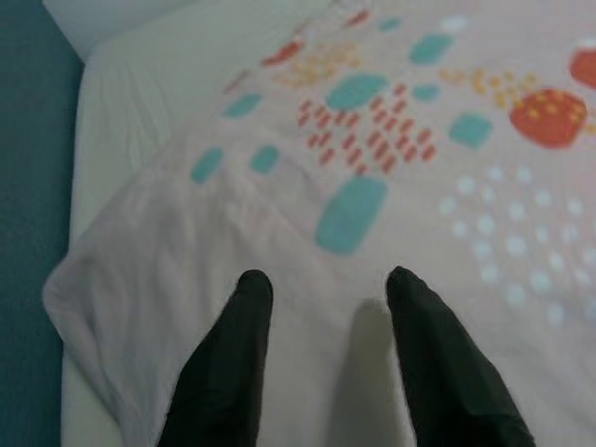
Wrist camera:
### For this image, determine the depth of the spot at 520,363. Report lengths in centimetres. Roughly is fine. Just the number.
12

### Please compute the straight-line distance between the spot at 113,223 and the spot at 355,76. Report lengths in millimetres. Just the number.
163

